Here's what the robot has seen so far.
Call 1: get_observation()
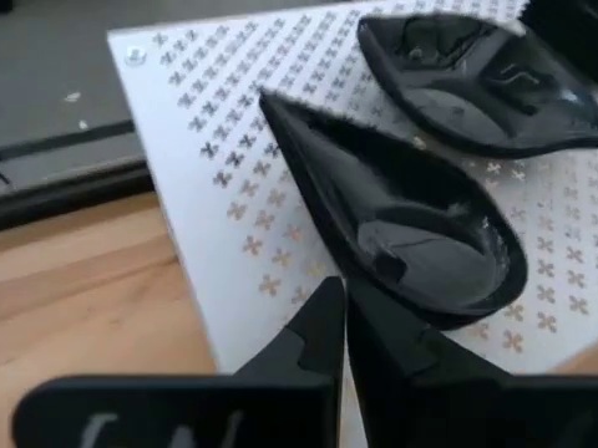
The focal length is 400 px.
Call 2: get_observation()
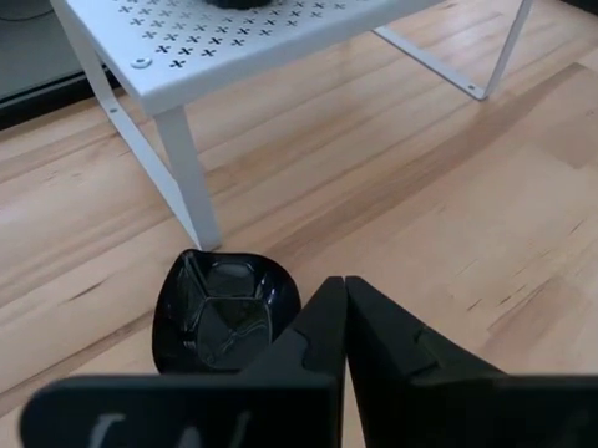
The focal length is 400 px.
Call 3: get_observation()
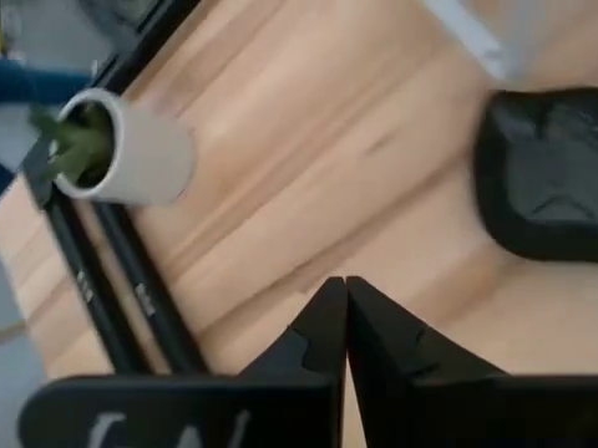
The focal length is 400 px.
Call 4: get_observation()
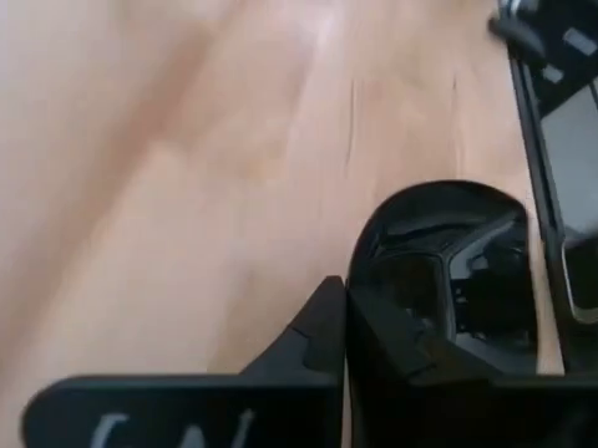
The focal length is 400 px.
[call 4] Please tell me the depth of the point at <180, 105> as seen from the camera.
around 16.6 cm
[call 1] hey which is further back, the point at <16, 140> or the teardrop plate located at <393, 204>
the point at <16, 140>
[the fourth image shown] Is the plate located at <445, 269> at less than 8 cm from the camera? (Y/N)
N
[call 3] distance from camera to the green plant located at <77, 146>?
around 27.3 cm
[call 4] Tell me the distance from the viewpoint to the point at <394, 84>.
around 23.8 cm
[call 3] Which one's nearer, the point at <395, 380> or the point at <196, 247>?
the point at <395, 380>
